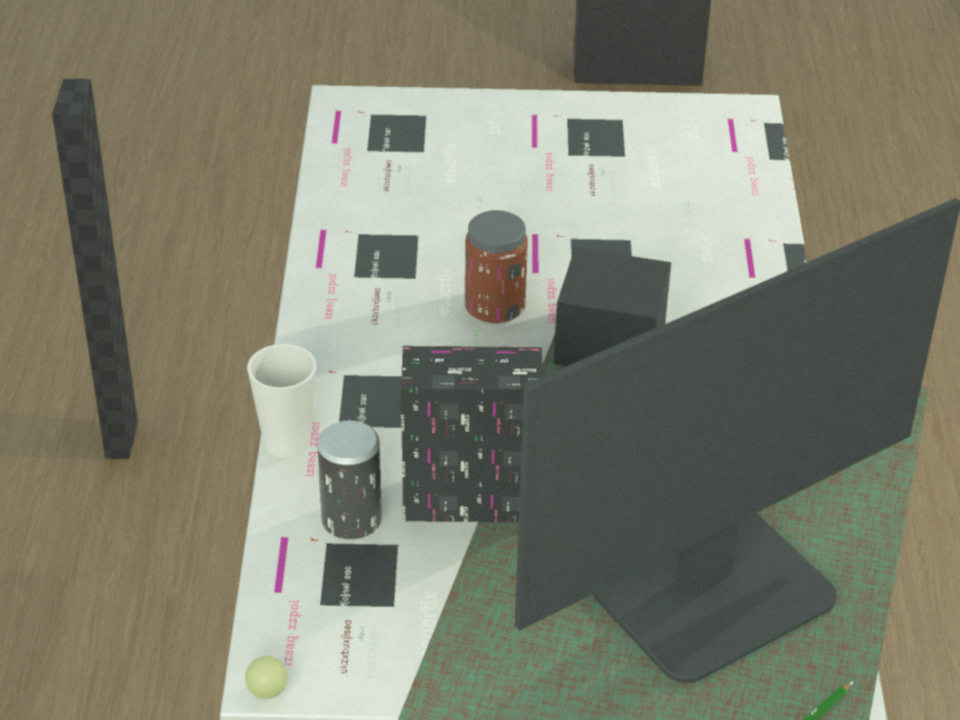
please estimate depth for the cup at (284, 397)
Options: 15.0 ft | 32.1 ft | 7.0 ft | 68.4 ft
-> 7.0 ft
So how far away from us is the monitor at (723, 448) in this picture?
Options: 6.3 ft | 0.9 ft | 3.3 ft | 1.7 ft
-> 6.3 ft
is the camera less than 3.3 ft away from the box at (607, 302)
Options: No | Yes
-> No
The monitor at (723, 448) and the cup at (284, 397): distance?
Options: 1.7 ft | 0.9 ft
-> 1.7 ft
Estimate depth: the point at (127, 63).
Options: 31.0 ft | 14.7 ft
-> 14.7 ft
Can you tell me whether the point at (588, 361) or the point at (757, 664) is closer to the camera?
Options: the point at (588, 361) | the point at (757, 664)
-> the point at (588, 361)
